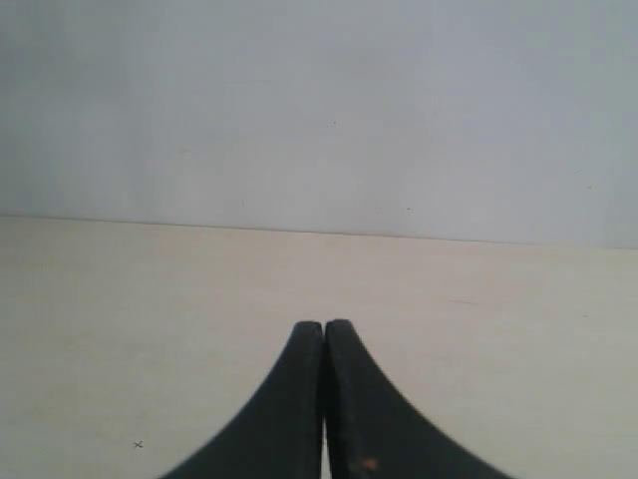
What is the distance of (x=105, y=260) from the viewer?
71.1 cm

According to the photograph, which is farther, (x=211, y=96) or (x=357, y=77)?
(x=211, y=96)

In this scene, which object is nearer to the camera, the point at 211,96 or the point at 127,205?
the point at 211,96

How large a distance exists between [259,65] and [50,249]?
434 millimetres

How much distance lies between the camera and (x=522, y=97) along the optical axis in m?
0.558

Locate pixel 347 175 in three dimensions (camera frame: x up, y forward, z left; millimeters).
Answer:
(62, 670, -41)

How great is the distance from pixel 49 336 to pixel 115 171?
0.307m

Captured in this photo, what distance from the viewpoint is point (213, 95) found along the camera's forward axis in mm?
669

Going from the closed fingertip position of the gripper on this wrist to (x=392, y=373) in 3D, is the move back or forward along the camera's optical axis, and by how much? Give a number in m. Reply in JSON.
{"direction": "forward", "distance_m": 0.337}

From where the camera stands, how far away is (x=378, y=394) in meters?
0.083

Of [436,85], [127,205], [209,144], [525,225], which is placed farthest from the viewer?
[127,205]

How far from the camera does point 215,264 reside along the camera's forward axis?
2.200ft

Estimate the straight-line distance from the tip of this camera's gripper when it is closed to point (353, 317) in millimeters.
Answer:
425

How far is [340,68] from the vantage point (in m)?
0.601

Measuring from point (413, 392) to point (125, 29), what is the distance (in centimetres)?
57.4

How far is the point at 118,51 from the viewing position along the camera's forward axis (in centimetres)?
67.8

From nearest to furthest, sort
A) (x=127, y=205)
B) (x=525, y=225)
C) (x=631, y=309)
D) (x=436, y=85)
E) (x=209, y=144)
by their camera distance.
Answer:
(x=631, y=309) < (x=436, y=85) < (x=525, y=225) < (x=209, y=144) < (x=127, y=205)

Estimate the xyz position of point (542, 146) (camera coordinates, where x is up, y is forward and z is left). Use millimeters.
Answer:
(87, 578, -263)

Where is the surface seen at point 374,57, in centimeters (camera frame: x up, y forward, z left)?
(19.3, 58.3, -6.7)

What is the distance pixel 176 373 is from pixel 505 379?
31.0 cm

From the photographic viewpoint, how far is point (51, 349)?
54.0 cm

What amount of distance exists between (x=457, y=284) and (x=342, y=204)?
0.201 metres

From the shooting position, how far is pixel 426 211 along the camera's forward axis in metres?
0.663

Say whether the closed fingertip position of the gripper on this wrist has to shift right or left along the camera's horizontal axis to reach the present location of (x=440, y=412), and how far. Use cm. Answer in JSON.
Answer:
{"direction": "right", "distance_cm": 10.1}

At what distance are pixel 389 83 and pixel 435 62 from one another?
0.189 feet

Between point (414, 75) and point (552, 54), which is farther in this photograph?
point (414, 75)

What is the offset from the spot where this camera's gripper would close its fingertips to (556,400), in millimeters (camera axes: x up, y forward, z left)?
(-116, 293, -197)
